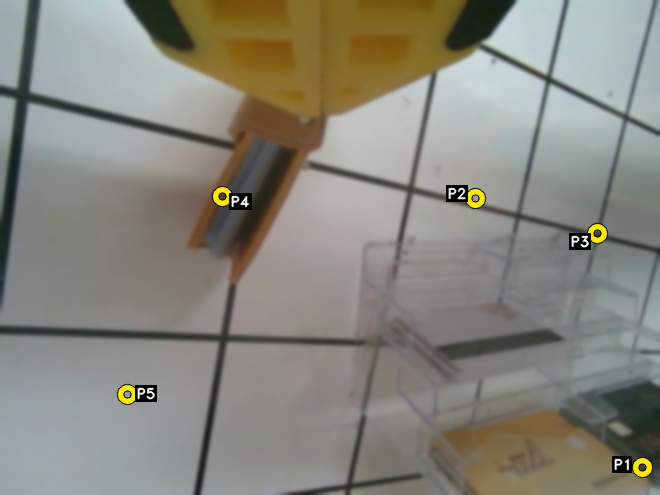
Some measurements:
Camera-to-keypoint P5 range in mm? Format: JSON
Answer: {"estimate_mm": 201}
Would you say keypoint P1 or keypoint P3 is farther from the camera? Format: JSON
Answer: {"estimate": "keypoint P3"}
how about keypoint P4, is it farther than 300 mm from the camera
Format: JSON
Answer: {"estimate": false}
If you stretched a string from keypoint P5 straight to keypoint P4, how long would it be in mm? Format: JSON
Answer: {"estimate_mm": 127}
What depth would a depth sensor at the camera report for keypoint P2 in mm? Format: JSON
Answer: {"estimate_mm": 278}
